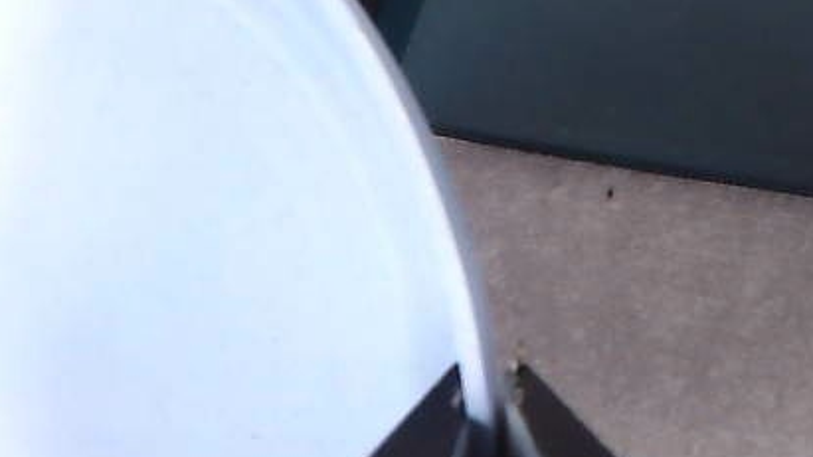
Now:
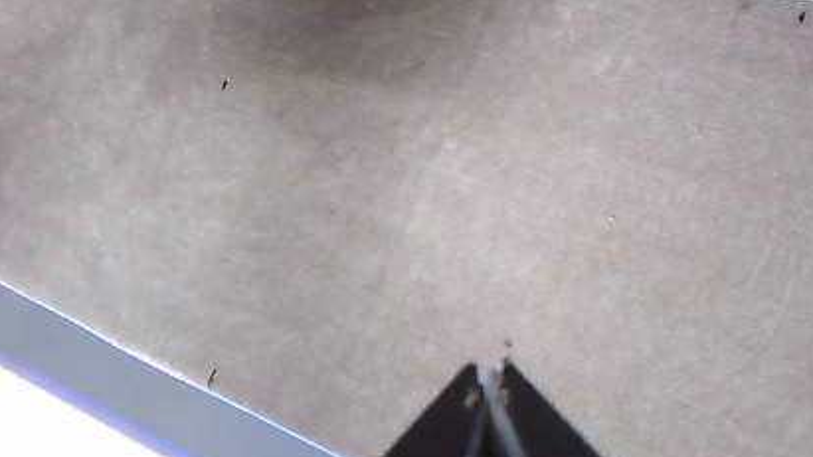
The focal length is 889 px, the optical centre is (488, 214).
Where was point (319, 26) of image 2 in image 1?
hidden
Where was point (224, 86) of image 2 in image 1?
hidden
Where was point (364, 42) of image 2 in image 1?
hidden
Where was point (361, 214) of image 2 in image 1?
hidden
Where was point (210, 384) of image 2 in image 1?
out of view
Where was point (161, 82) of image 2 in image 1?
out of view
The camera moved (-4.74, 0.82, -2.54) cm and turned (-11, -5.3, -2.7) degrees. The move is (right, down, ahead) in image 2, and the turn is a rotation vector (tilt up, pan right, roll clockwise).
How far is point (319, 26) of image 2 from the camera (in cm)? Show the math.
In image 1: hidden, so can't triangulate
Estimated depth ~ 47.8 cm
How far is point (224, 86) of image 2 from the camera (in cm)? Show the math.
In image 1: hidden, so can't triangulate
Estimated depth ~ 49.6 cm
